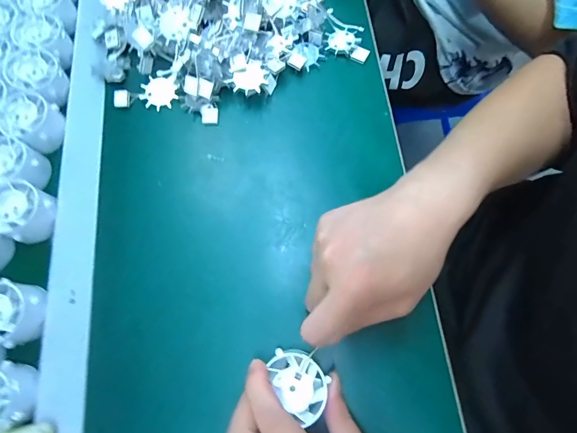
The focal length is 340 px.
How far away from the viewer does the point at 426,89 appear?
23.05 inches

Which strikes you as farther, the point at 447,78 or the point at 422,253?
the point at 447,78

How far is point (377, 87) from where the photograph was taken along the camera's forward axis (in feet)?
1.196

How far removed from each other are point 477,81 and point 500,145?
0.377 metres

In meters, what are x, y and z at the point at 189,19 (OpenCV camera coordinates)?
(-0.099, -0.196, 0.342)

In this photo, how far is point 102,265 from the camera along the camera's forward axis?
31.0 cm

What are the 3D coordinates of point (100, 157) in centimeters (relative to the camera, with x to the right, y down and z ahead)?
(-18.8, -5.8, 34.3)

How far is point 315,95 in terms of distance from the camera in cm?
36.4

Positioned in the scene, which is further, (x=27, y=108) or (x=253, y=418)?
(x=27, y=108)

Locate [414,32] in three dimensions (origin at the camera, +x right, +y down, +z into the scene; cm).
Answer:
(19.3, -28.2, 52.6)

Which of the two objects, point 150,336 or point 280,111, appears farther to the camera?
point 280,111

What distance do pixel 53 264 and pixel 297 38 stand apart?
0.333 meters

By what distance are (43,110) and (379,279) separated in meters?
0.352

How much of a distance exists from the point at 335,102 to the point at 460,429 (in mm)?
315

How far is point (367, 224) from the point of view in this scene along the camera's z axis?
0.246 m

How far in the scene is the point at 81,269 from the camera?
12.30 inches

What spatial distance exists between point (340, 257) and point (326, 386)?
96 millimetres

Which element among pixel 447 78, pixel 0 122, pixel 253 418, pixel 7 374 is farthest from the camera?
pixel 447 78

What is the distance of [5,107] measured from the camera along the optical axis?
33.8 centimetres

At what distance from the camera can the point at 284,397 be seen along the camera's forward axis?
0.811 ft

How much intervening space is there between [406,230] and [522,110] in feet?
0.482

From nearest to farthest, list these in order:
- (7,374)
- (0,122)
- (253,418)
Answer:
(253,418), (7,374), (0,122)

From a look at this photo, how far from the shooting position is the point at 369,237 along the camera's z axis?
241mm
